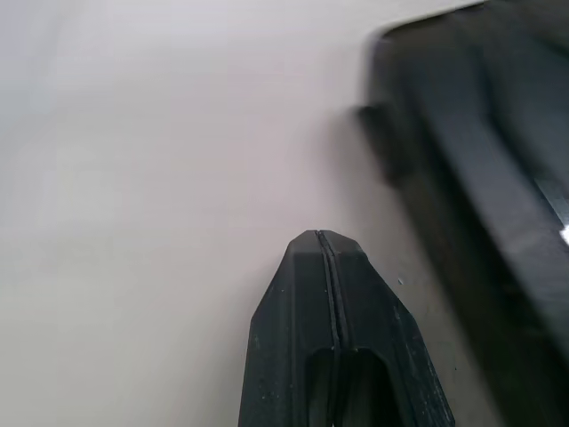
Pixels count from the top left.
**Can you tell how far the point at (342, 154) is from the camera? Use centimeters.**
11.0 cm.

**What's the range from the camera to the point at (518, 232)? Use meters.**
0.066 m.

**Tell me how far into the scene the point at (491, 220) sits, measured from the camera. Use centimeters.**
6.8 cm.

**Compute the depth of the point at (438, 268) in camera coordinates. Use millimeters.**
87 mm.

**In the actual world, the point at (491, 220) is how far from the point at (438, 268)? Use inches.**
0.9 in.

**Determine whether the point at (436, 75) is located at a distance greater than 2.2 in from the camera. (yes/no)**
Yes.

